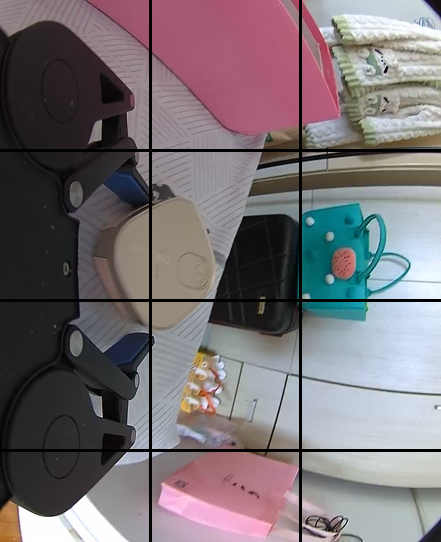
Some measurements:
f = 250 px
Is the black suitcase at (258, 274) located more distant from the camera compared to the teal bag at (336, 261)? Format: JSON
{"result": true}
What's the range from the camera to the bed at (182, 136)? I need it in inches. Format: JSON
{"result_in": 7.3}
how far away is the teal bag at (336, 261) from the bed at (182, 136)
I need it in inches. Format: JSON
{"result_in": 22.5}
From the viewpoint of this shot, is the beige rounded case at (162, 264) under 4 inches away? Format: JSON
{"result": false}
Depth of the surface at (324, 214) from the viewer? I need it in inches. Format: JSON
{"result_in": 26.8}
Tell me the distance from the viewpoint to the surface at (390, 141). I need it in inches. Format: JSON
{"result_in": 29.0}
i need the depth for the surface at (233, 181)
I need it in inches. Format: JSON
{"result_in": 9.2}
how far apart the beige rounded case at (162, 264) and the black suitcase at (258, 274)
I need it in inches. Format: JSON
{"result_in": 23.8}
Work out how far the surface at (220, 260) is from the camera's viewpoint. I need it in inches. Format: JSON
{"result_in": 8.5}
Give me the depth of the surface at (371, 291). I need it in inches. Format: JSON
{"result_in": 27.2}
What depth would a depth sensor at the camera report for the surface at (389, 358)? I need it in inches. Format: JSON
{"result_in": 23.5}
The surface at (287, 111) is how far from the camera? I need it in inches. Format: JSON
{"result_in": 7.0}
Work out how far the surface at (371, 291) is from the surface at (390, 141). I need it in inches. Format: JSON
{"result_in": 25.4}
